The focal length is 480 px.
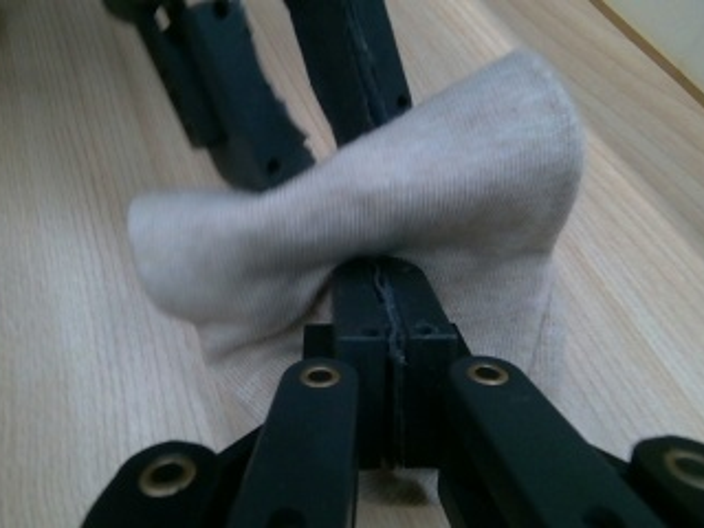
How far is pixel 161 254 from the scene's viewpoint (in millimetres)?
73

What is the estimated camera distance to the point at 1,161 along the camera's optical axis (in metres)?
0.144

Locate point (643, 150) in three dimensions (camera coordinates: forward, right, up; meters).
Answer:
(0.157, 0.093, 0.036)

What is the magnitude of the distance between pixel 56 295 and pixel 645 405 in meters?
0.151

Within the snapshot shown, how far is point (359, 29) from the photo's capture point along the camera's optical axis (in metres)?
0.093

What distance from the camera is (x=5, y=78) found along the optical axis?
16.3 centimetres

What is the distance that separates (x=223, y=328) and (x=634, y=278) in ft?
0.366

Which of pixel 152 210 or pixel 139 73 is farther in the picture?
pixel 139 73

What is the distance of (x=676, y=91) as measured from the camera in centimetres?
17.1

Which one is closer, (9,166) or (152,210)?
(152,210)

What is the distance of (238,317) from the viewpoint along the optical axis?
0.082m

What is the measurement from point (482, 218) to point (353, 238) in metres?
0.021

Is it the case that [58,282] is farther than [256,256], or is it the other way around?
[58,282]

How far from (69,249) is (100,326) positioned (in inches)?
1.06

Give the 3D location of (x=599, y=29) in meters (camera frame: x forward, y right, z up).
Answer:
(0.187, 0.095, 0.090)

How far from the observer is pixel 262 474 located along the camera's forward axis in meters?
0.048

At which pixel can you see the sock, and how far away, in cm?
(372, 221), 7.4 cm

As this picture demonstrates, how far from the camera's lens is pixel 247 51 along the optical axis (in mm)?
81
